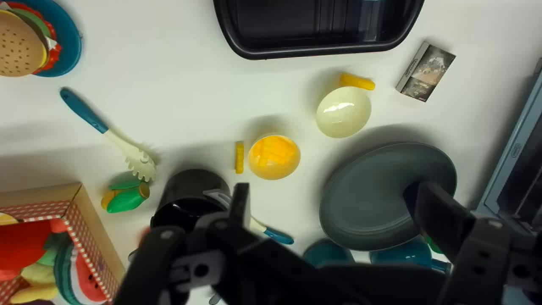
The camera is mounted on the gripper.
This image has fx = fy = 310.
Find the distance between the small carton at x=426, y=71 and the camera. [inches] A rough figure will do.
Depth: 17 inches.
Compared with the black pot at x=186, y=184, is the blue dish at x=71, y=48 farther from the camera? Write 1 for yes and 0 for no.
0
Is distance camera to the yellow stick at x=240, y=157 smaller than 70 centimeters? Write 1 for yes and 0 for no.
1
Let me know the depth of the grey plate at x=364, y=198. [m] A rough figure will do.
0.59 meters from the camera.
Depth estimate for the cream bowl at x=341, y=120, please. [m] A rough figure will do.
About 0.48 meters.
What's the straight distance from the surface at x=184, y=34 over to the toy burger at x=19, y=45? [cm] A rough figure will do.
Looks like 17 centimeters.
